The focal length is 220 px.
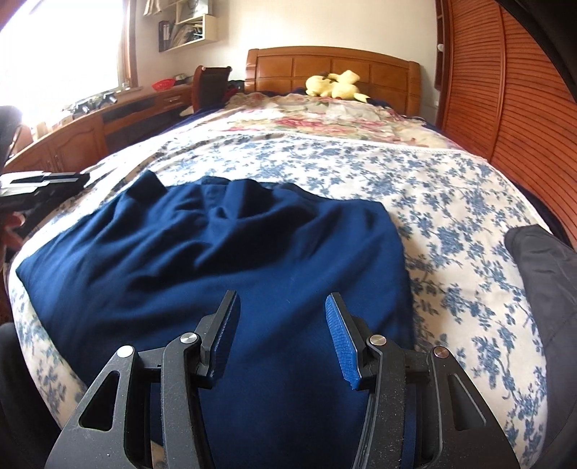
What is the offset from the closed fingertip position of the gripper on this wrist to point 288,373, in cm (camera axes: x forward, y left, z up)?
(-1.4, -0.2, -4.3)

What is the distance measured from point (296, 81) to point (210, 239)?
178.2 centimetres

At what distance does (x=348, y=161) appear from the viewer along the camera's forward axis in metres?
0.493

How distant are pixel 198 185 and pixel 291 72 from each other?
5.586 feet

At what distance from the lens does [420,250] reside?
25.3 centimetres

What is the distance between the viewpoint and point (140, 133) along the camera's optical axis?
122.3 centimetres

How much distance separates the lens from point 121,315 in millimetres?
122

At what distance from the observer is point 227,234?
0.700ft

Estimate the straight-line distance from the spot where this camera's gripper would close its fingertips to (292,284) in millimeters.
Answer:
59

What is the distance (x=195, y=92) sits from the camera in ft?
3.554

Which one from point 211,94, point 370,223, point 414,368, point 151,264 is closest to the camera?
point 414,368

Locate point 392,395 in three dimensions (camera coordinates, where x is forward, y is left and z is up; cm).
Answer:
(4.6, -3.2, -4.5)

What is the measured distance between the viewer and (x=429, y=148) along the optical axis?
553mm

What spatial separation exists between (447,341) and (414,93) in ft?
6.230

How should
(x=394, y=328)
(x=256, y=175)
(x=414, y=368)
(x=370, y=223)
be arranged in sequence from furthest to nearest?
(x=256, y=175) > (x=370, y=223) > (x=394, y=328) > (x=414, y=368)

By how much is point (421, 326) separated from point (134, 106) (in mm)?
1782

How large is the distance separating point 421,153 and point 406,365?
2.250ft

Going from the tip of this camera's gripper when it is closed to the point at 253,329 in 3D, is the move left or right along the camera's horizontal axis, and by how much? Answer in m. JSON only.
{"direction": "left", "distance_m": 0.021}

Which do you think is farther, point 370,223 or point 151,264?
point 370,223

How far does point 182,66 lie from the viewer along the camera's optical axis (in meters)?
1.619

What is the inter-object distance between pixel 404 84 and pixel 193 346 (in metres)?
1.992

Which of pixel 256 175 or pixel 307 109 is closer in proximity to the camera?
pixel 256 175

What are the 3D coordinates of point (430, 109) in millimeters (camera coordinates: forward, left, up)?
(1323, -1249, 1097)

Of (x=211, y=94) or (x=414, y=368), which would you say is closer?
(x=414, y=368)

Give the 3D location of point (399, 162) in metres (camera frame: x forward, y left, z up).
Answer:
(0.497, -0.303, 0.200)

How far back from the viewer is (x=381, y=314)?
138mm

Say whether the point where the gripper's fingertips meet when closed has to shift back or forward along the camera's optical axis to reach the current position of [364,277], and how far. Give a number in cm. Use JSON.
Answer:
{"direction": "forward", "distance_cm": 3.9}
